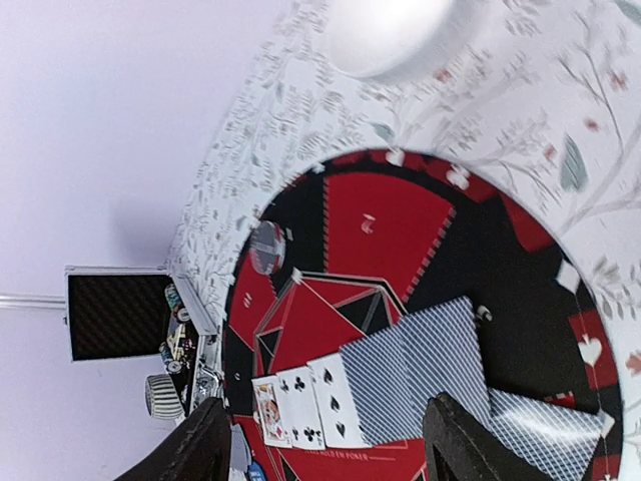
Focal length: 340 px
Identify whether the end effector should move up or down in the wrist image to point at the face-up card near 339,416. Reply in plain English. In the camera picture, the vertical way to aim at the face-up card near 339,416 is down.
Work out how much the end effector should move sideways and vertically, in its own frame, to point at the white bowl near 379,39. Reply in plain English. Aligning the claw with the white bowl near 379,39 in the gripper frame takes 0.04 m right and 0.13 m up.
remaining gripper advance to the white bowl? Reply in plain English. Depth-wise, along the approach, the white bowl lies in front of the fingers by 0.20 m.
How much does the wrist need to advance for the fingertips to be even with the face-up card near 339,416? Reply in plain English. Along the gripper's pointing direction, the face-up card near 339,416 lies ahead of the fingertips by 0.12 m.
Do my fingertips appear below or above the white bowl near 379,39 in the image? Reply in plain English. In the image, the fingertips are below the white bowl near 379,39.
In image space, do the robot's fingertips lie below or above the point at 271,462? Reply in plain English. The robot's fingertips appear above the point at 271,462 in the picture.
